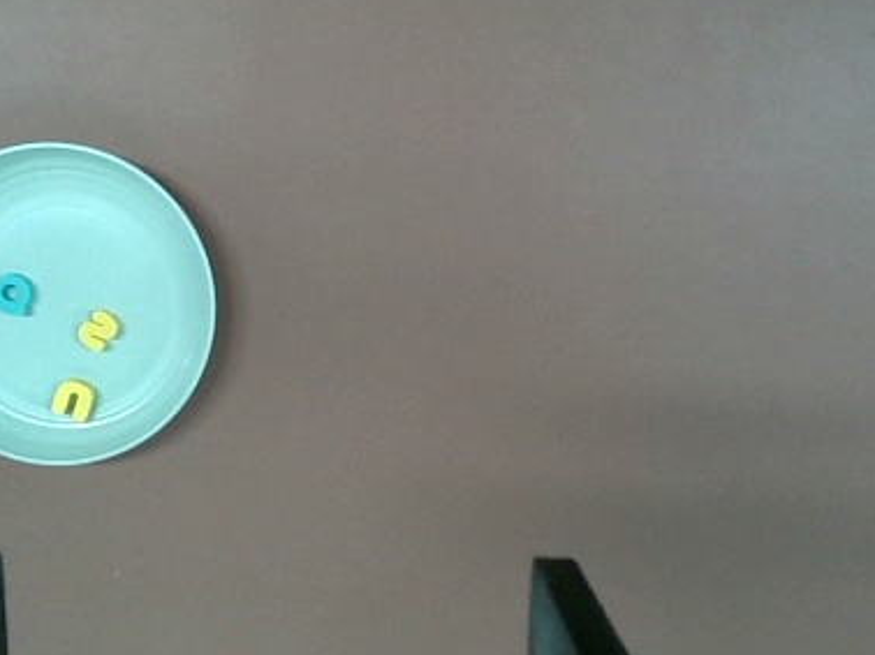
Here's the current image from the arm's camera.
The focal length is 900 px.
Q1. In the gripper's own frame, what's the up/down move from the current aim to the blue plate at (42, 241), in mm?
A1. 19 up

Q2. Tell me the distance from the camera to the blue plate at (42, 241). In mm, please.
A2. 560

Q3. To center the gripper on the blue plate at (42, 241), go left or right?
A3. left

